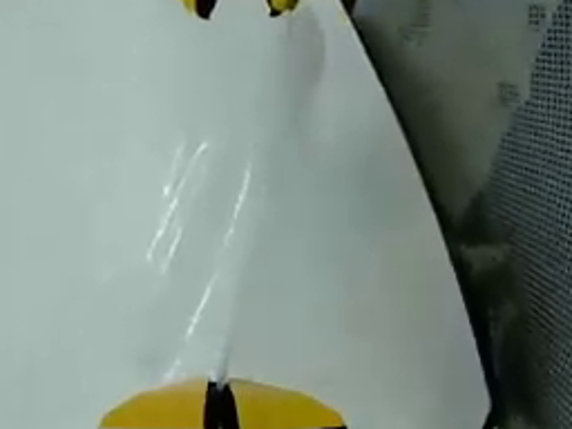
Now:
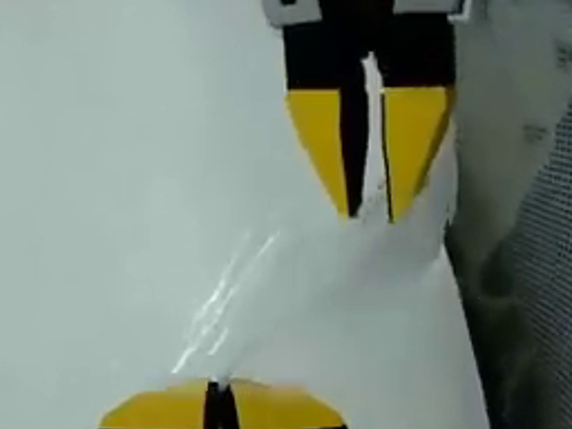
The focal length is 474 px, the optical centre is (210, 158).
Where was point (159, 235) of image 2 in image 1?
[127, 194]
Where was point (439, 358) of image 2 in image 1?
[420, 307]
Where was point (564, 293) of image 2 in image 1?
[547, 236]
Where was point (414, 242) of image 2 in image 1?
[388, 189]
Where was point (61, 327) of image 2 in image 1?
[32, 294]
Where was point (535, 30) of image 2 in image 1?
out of view
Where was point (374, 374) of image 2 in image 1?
[353, 326]
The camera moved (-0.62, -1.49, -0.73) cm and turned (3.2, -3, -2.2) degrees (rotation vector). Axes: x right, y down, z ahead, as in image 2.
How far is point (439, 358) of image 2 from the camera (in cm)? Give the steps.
In image 1: (420, 307)
Lens distortion: too large to triangulate
Depth by eye ≈ 23.9 cm
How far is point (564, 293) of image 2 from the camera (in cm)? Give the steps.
In image 1: (547, 236)
Lens distortion: too large to triangulate
Depth by eye ≈ 20.6 cm
